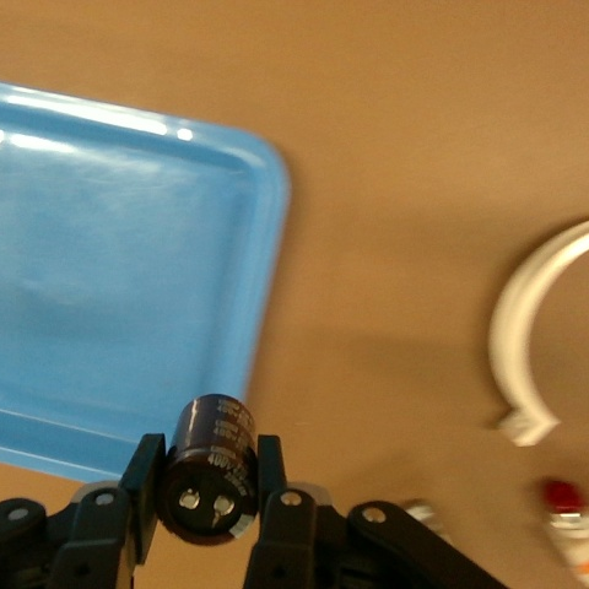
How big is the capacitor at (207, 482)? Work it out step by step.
Actual size ≈ 4.8 cm
Edges: (207, 395), (207, 541)
Apparent size = 541 − 395 = 146 px
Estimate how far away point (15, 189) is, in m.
0.33
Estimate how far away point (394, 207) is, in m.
0.31
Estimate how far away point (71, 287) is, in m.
0.34
